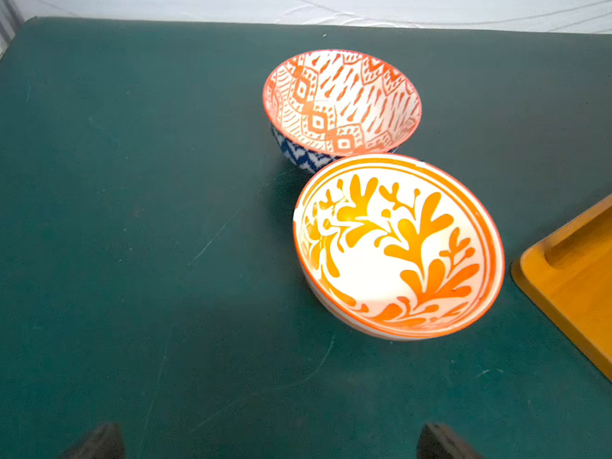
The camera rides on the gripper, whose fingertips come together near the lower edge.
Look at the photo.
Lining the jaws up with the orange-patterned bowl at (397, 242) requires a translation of 8.9 cm to the right and 0.3 cm up.
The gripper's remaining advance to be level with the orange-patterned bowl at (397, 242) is 13.9 cm.
